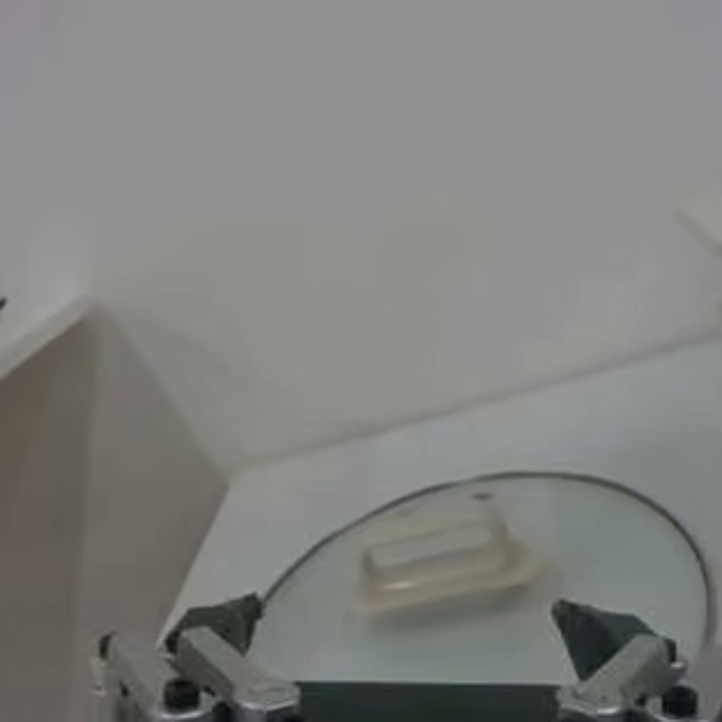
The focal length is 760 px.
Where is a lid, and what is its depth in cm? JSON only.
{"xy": [415, 601], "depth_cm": 42.2}
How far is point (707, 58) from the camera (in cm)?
54.4
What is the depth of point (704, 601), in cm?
39.1
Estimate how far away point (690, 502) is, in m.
0.46
